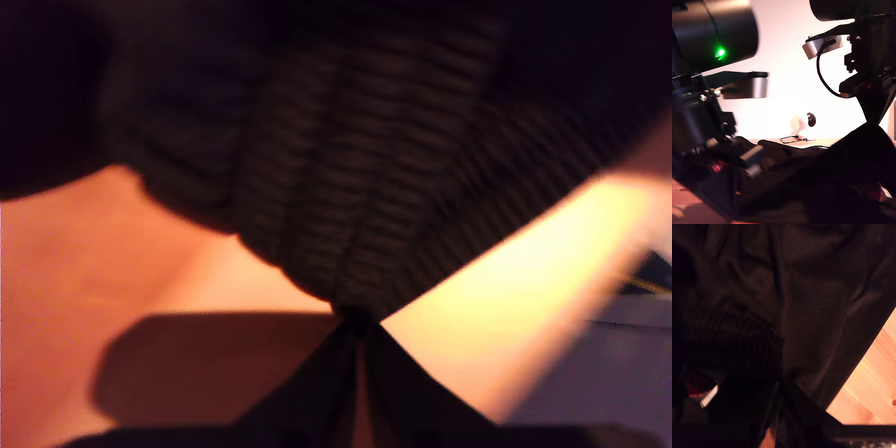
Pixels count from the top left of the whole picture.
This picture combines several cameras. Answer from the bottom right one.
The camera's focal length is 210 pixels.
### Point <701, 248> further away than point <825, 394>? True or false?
false

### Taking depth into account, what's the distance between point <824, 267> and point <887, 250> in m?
0.097m

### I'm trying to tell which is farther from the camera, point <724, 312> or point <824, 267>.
point <824, 267>

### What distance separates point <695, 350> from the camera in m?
0.207m

